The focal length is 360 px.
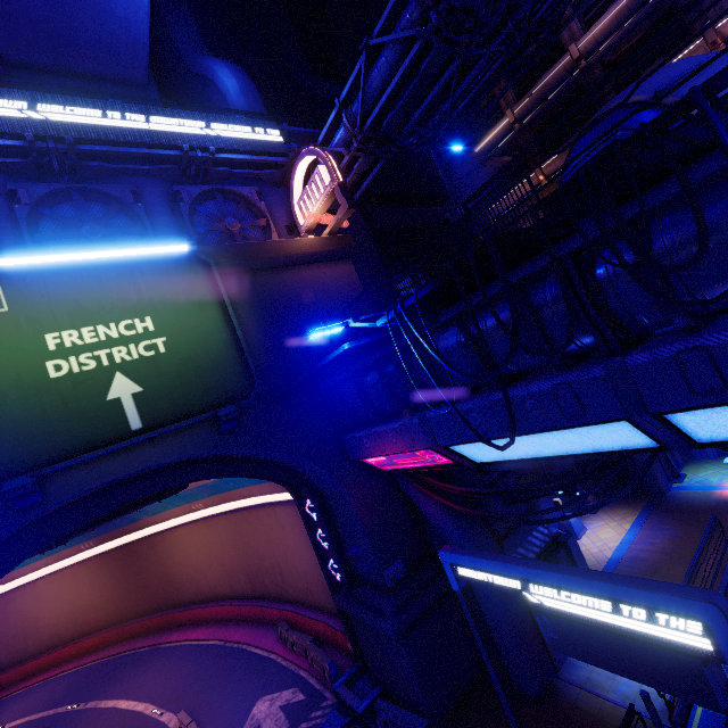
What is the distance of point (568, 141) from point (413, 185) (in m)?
11.4

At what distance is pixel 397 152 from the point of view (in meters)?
20.0

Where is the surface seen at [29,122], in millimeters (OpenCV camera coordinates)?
(-11360, -8197, 12344)

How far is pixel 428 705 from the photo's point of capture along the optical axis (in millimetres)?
12445

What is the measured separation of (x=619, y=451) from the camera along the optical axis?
7.33 metres

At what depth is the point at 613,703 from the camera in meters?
11.0

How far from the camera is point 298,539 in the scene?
20.5 m

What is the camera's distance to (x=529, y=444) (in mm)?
8312

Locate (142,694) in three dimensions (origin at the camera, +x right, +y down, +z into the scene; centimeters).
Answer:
(-1365, 2038, 2245)

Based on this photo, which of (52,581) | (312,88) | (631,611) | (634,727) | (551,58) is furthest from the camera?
(52,581)

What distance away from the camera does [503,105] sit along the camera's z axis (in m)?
28.1

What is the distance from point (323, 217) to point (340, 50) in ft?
81.0

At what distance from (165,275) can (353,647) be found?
58.2ft

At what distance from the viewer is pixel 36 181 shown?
46.1 feet

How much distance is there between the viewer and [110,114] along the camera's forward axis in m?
13.9

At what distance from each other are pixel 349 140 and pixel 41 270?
1255 centimetres

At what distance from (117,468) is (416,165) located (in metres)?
21.5

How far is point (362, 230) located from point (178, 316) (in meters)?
13.8

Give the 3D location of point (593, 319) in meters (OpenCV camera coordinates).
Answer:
(3.80, -0.74, 6.03)

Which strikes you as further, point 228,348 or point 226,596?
point 226,596

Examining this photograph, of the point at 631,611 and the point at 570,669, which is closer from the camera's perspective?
the point at 631,611

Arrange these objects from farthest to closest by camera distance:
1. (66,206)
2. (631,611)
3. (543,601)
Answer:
(66,206) → (543,601) → (631,611)

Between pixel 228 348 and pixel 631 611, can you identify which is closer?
pixel 631 611
